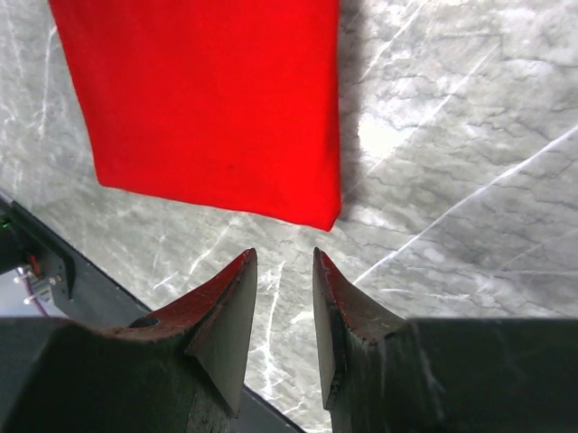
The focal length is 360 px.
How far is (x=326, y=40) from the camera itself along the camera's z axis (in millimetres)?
155

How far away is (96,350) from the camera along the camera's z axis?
1.48 inches

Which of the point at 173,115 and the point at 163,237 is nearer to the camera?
the point at 173,115

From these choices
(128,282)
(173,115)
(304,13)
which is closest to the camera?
(304,13)

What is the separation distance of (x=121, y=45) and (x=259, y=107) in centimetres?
11.3

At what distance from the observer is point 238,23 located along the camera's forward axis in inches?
6.82

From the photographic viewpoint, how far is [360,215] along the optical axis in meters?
0.189

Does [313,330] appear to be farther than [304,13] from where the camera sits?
Yes

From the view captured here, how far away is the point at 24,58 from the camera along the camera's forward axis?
297mm

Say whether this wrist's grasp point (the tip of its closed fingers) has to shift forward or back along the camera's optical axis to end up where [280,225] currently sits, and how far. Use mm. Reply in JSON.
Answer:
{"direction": "forward", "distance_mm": 71}

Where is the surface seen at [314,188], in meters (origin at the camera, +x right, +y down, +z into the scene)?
(0.010, -0.014, 0.189)

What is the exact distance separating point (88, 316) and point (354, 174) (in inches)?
15.64

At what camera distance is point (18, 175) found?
1.280ft

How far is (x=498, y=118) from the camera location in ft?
0.463

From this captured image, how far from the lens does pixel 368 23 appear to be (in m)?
0.153

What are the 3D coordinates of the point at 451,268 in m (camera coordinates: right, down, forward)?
(0.076, 0.027, 0.175)

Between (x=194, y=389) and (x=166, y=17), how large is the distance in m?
0.202

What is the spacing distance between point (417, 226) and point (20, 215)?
468mm

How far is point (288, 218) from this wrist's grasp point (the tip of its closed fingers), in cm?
5.9

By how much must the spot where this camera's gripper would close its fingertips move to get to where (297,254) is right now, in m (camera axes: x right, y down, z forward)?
(0.006, 0.007, 0.073)

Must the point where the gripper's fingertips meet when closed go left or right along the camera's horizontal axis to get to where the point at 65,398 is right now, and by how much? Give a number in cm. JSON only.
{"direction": "left", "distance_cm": 1.7}

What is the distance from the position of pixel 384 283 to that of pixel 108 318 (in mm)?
340

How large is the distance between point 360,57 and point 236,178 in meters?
0.101

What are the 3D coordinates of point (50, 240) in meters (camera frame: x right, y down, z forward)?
(-0.286, 0.030, 0.408)

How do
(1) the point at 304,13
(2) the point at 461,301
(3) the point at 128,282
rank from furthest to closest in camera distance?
(3) the point at 128,282 > (2) the point at 461,301 > (1) the point at 304,13

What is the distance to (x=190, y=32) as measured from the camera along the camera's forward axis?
7.51 inches
